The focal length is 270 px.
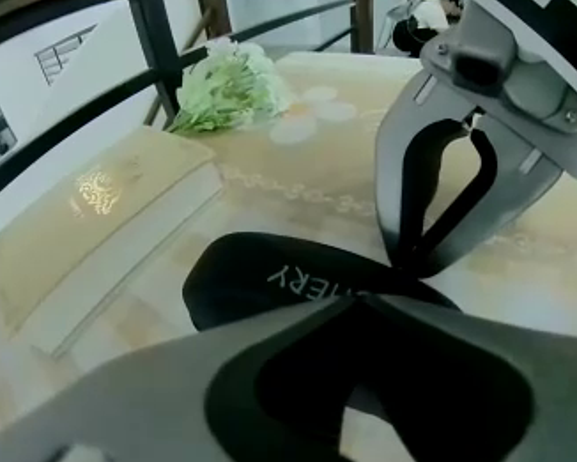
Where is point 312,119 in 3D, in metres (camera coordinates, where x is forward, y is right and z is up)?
(0.331, 0.028, 0.146)

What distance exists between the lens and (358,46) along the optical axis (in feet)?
4.755

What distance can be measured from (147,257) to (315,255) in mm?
164

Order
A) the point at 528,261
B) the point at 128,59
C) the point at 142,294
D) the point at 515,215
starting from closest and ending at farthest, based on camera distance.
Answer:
1. the point at 515,215
2. the point at 528,261
3. the point at 142,294
4. the point at 128,59

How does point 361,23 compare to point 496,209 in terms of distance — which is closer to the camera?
point 496,209

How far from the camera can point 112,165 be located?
9.91 inches

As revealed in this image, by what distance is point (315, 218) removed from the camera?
0.224 meters

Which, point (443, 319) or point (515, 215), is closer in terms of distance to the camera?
point (443, 319)

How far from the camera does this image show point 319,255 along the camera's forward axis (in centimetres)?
13.5

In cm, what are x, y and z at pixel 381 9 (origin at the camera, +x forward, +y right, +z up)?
(249.6, 107.1, 280.2)

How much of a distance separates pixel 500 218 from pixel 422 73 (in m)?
0.084

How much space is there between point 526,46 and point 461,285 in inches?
5.92

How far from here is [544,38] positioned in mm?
47

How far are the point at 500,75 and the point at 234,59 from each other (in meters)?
0.362

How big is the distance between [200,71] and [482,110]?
0.346 metres

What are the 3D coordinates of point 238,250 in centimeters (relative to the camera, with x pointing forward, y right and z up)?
(14.9, -2.7, -1.1)

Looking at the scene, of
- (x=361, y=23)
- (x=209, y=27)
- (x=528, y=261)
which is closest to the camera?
(x=528, y=261)

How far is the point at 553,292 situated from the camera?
0.429 feet

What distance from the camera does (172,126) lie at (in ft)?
1.097

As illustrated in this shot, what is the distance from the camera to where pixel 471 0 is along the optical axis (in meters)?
0.060

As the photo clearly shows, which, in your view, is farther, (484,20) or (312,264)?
(312,264)

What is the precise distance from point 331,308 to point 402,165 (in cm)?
8.1

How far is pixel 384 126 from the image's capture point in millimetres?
128
